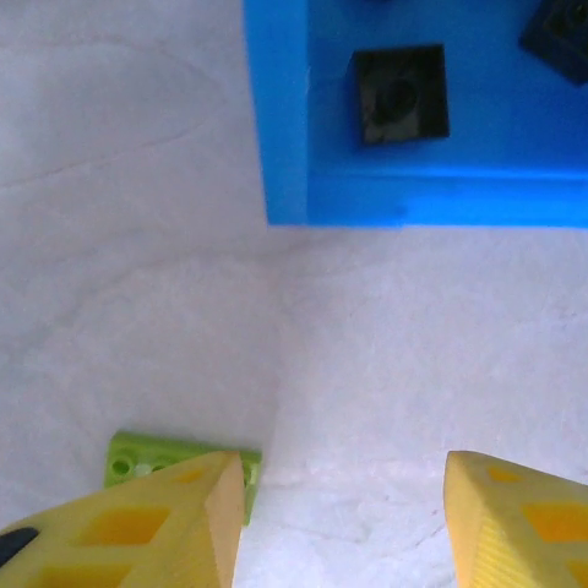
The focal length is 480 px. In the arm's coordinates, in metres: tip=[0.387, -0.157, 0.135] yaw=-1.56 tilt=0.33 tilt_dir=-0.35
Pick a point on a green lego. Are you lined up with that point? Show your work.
Green lego: pixel (140, 455)
Where the gripper would land: (308, 339)
Error right in the image: about -0.070 m
Error up in the image: about -0.045 m
Image right, in the arm's axes = (cos(yaw), sin(yaw)) = (cos(-1.56), sin(-1.56)) = (0.011, -1.000)
Image up, in the arm's axes = (-sin(yaw), cos(yaw)) = (1.000, 0.011)
Move = error right * image right + error up * image up = -0.070 * (0.011, -1.000) + (-0.045) * (1.000, 0.011) = (-0.046, 0.070) m
Target = tip + move = (0.387, -0.157) + (-0.046, 0.070) = (0.341, -0.087) m
Length of the move = sqrt((-0.046)^2 + 0.070^2) = 0.084 m
Lined up (within 0.02 m)? 0.084 >= 0.02, so no
